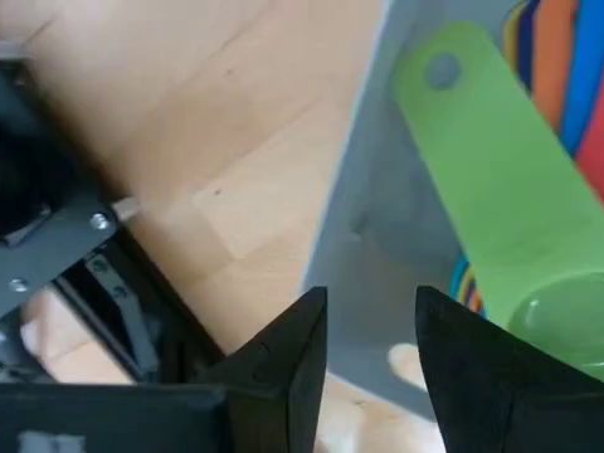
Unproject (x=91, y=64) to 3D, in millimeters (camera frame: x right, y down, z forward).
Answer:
(-119, -92, 240)

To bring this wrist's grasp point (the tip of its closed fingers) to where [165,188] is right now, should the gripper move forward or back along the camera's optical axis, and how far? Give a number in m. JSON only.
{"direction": "forward", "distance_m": 0.153}

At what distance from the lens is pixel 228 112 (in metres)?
0.226

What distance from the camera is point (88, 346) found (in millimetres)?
354

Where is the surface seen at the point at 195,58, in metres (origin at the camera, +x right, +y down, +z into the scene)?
(-0.055, -0.088, 0.218)

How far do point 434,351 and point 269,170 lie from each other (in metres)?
0.165

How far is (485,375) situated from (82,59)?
0.861ft

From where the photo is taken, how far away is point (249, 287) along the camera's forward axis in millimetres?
275

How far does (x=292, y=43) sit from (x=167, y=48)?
0.229 feet

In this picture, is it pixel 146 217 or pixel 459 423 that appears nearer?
pixel 459 423

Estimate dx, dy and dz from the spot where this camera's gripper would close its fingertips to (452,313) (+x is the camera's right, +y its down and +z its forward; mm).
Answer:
(14, -2, -24)

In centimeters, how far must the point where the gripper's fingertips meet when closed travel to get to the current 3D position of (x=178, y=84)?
17.6

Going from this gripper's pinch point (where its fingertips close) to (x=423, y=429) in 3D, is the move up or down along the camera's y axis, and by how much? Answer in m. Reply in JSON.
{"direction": "down", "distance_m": 0.127}

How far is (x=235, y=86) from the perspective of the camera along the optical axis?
0.715 ft

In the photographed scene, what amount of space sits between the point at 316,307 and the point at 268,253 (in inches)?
6.68

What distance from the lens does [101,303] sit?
0.296 meters

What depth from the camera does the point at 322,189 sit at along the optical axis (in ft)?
0.748

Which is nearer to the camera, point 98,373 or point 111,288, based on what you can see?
point 111,288

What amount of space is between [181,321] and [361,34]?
0.215 metres

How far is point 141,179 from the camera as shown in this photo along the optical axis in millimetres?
264

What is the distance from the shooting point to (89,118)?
0.257 metres

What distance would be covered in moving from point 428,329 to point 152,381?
0.853 ft

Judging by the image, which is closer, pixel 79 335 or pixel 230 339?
pixel 230 339

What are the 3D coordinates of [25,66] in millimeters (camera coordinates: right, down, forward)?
(-164, -96, 254)

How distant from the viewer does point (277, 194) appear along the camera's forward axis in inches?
9.37

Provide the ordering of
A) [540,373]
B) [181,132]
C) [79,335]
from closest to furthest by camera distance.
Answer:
[540,373], [181,132], [79,335]

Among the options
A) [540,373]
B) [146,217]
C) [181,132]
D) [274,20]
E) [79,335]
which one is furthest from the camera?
[79,335]
